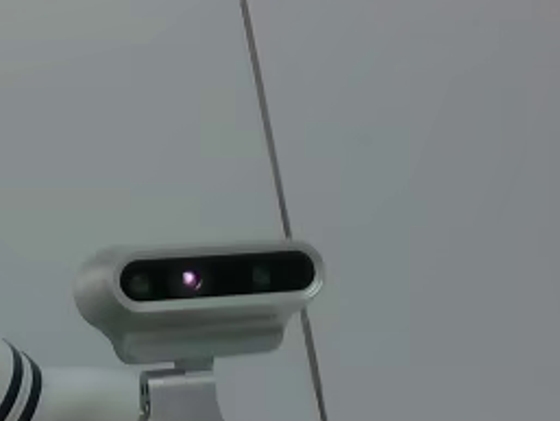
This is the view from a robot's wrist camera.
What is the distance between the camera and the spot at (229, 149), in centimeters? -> Close to 80.8 centimeters.
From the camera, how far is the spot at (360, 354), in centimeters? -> I'd estimate 82.8 centimeters.
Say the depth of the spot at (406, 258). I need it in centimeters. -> Maybe 82.8 centimeters.
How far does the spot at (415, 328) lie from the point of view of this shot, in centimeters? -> I'd say 83.1 centimeters.
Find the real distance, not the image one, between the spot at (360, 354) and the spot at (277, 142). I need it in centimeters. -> Straight line: 14.1 centimeters.
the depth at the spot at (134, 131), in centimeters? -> 80.0 centimeters.
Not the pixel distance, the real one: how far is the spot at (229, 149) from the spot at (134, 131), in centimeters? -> 6.0 centimeters or so.
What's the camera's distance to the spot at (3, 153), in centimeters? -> That's 78.9 centimeters.
